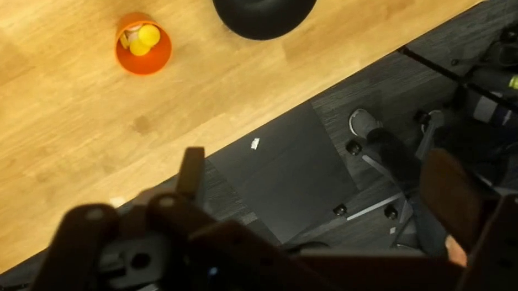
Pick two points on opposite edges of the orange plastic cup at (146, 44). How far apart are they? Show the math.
Real size ~ 8.2 cm
Endpoints: (115, 43), (171, 45)
Size in pixels = sqrt((171 - 115)**2 + (45 - 43)**2) = 56 px
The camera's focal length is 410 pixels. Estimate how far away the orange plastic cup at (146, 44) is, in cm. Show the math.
Depth = focal length * real size / size in pixels = 410 * 8.2 / 56 = 60.0 cm
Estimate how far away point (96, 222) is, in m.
0.103
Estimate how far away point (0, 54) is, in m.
0.566
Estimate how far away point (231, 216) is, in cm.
190.0
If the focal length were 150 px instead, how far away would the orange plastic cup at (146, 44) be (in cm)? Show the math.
Depth = focal length * real size / size in pixels = 150 * 8.2 / 56 = 22.0 cm
